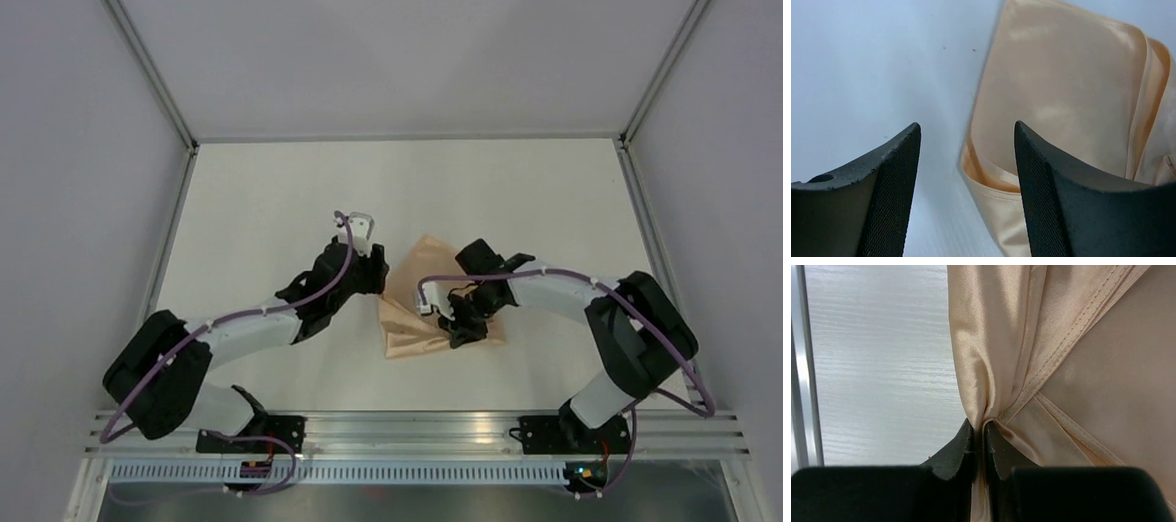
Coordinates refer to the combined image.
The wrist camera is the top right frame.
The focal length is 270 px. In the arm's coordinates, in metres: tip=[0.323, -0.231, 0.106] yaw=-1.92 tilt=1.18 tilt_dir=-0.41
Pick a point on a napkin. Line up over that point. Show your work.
Napkin: pixel (1066, 86)
Going straight down, the gripper lands at: (950, 144)
Error right in the image ≈ 0.114 m
Error up in the image ≈ 0.058 m
Image right, in the arm's axes = (cos(yaw), sin(yaw)) = (cos(-1.92), sin(-1.92)) = (-0.342, -0.940)
Image up, in the arm's axes = (-sin(yaw), cos(yaw)) = (0.940, -0.342)
Move = error right · image right + error up · image up = 0.114 · (-0.342, -0.940) + 0.058 · (0.940, -0.342) = (0.016, -0.127) m
New position = tip + move = (0.323, -0.231) + (0.016, -0.127) = (0.339, -0.358) m
Length of the move = √(0.016² + (-0.127)²) = 0.128 m
Lined up before the move (within 0.02 m)? 0.128 ≥ 0.02, so no
